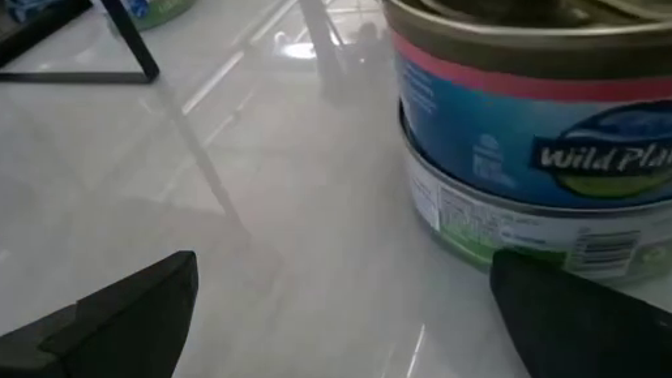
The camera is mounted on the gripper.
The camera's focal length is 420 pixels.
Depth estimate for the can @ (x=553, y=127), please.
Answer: I'd estimate 0.077 metres.
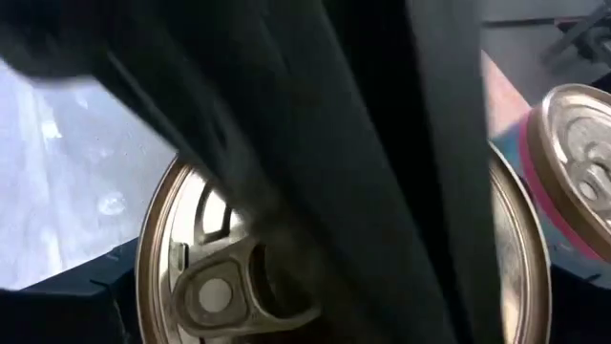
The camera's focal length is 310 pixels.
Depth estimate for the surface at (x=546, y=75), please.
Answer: I'd estimate 2.050 metres.
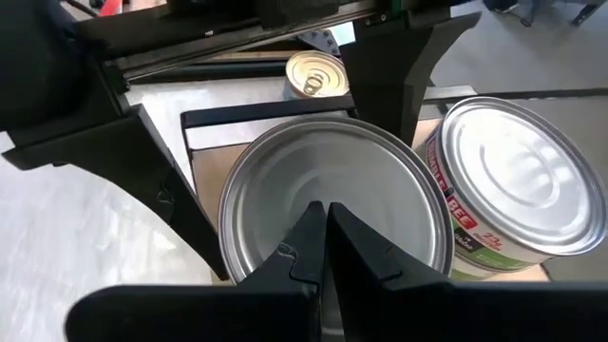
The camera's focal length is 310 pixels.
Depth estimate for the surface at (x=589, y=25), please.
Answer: I'd estimate 2.433 metres.
